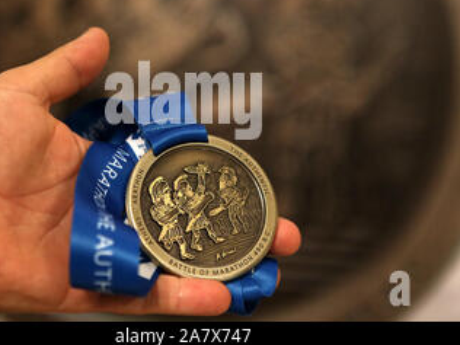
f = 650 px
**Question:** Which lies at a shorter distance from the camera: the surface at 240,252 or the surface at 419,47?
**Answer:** surface at 240,252

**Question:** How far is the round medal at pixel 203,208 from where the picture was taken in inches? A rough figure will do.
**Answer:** 11

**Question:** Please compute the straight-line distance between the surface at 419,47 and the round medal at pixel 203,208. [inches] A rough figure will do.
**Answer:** 6

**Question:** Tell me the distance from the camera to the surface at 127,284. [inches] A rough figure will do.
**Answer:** 10

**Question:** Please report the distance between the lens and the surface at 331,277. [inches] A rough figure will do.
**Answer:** 14

